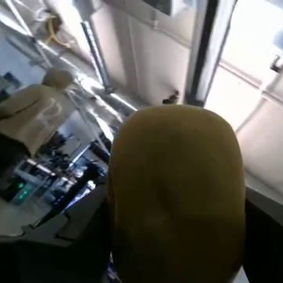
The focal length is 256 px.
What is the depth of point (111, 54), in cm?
378.4
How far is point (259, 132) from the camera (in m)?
3.19
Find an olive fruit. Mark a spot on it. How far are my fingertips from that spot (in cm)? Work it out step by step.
Where the fingertips would meet: at (169, 188), depth: about 11.0 cm
Olive fruit: at (175, 196), depth: about 7.7 cm
Ahead = object depth - fingertip depth = 7.7 - 11.0 = -3.3 cm
Right of the fingertips: about -0.1 cm
Down from the fingertips: about -0.3 cm
Distance = sqrt(ahead^2 + right^2 + down^2) = sqrt((-3.3)^2 + (-0.1)^2 + (-0.3)^2) = 3.3 cm
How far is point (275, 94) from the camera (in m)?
2.64
